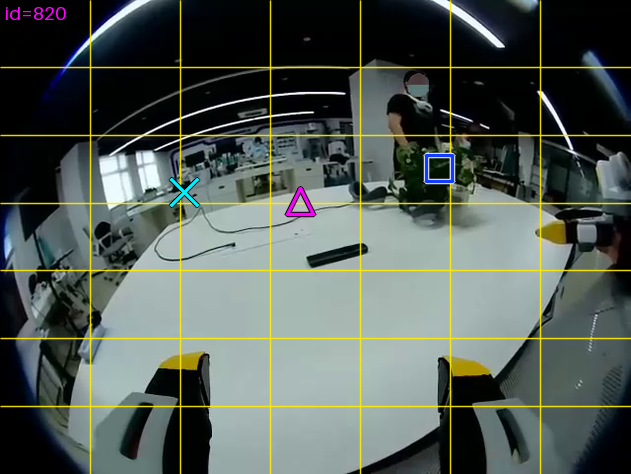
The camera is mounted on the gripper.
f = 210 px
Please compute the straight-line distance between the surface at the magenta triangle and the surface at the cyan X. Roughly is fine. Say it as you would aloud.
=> Two hundred fourteen centimetres
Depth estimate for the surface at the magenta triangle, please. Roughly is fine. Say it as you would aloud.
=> Ninety-five centimetres
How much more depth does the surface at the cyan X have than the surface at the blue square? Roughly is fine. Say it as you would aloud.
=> One hundred fifty-four centimetres
